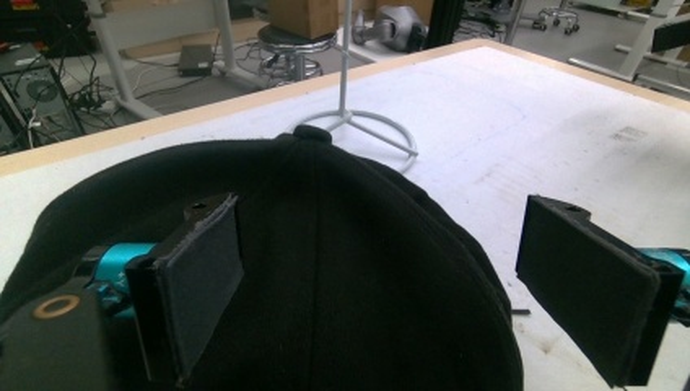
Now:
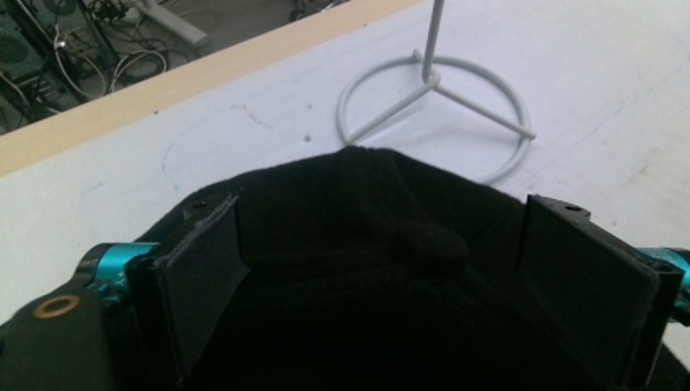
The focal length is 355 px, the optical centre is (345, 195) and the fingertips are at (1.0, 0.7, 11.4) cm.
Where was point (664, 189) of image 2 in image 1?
[501, 184]
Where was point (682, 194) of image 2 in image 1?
[512, 187]
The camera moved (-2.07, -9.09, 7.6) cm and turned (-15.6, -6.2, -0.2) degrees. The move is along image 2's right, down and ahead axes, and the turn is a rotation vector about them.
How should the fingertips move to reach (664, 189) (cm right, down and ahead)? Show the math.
In image 1: (501, 184)
Lens distortion: small
Without the rotation = (501, 184) rotated by (15.6, 6.2, 0.2) degrees = (559, 81)
Disparity in y = 81 − 189 = -108 px
Pixels from centre = 81 − 195 = -114 px
Depth = (focal length × move down − pixels from centre × move ahead) / disparity = (355 × (-9.09) − (-114) × 7.6) / (-108) = (-3226.95 − (-866.4)) / (-108) = -2360.55 / (-108) = 21.9 cm
Right of the camera ≈ 20.0 cm
Down from the camera ≈ -0.4 cm
From the fingertips = (right, down, depth) − fingertips = (20.0, -0.4, 21.9) − (1.0, 0.7, 11.4) = (19.0, -1.1, 10.5) cm
Between the fingers? no
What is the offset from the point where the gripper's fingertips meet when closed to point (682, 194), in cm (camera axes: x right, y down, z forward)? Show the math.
In image 1: (512, 187)
Lens distortion: small
Without the rotation = (512, 187) rotated by (15.6, 6.2, 0.2) degrees = (571, 84)
Disparity in x = 571 − 682 = -111 px
Pixels from centre = 571 − 345 = 226 px
Depth = (focal length × move right − pixels from centre × move ahead) / disparity = (355 × (-2.07) − 226 × 7.6) / (-111) = (-734.85 − 1717.6) / (-111) = -2452.45 / (-111) = 22.1 cm
Right of the camera ≈ 21.2 cm
Down from the camera ≈ -0.1 cm
From the fingertips = (right, down, depth) − fingertips = (21.2, -0.1, 22.1) − (1.0, 0.7, 11.4) = (20.2, -0.8, 10.7) cm
Between the fingers? no
